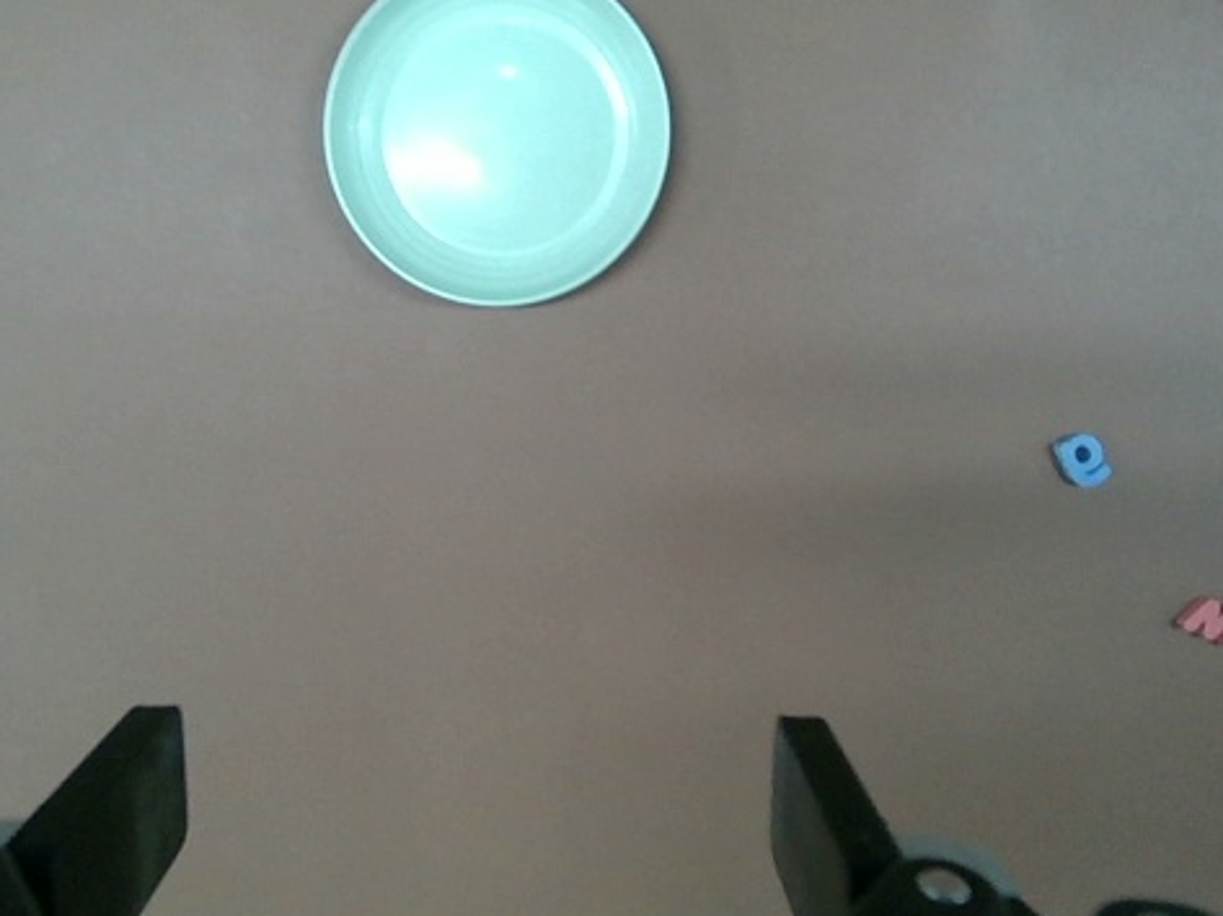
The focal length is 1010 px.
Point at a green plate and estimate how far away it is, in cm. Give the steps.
Pixel: (497, 130)
Opposite edges: (321, 130), (670, 130)
Span in the image = 670 - 321 = 349 px
True span: about 20.1 cm
Distance = focal length * true span / span in the image = 1010 * 20.1 / 349 = 58.2 cm
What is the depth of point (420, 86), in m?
0.59
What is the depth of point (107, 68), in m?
0.60
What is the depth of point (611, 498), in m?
0.63
